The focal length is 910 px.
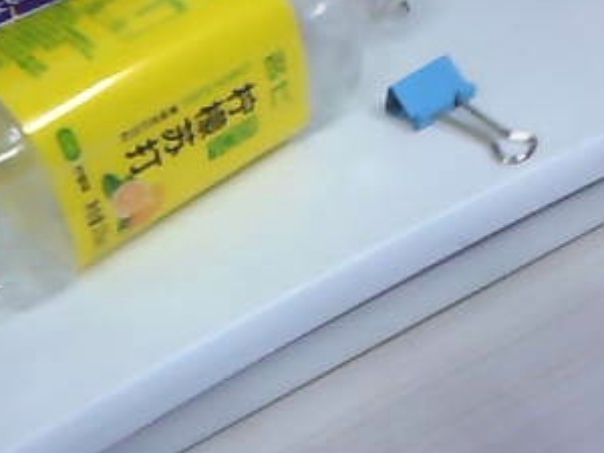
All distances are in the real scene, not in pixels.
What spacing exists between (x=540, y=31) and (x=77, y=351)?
19.2cm

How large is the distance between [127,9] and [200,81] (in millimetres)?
26

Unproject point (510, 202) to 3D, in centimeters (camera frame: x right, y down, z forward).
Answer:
(6.0, -0.7, 26.1)

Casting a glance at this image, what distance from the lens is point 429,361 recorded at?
0.289 m

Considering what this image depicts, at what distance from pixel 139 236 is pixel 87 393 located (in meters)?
0.054

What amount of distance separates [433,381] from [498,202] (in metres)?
0.062

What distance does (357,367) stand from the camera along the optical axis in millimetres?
291

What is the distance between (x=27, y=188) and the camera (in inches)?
8.56

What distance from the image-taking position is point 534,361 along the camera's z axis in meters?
0.285

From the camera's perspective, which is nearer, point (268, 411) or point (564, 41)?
point (268, 411)

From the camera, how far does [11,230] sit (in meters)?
0.223

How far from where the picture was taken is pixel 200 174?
0.831 ft

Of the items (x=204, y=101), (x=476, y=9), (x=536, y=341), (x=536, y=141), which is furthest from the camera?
(x=476, y=9)

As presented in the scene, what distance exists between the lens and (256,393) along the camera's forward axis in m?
0.262

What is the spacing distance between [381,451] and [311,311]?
0.183 ft

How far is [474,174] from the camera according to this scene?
26.4 cm

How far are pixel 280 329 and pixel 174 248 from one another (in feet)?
0.131

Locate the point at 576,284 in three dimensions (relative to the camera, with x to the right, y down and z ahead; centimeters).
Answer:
(9.2, 2.0, 30.7)

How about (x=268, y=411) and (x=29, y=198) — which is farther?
(x=268, y=411)

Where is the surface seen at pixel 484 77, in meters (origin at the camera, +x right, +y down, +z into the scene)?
(0.060, -0.049, 0.300)

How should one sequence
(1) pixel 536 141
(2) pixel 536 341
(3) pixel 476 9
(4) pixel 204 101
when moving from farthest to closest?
(3) pixel 476 9
(2) pixel 536 341
(1) pixel 536 141
(4) pixel 204 101

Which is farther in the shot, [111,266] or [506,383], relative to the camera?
[506,383]

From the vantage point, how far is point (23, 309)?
0.793 feet
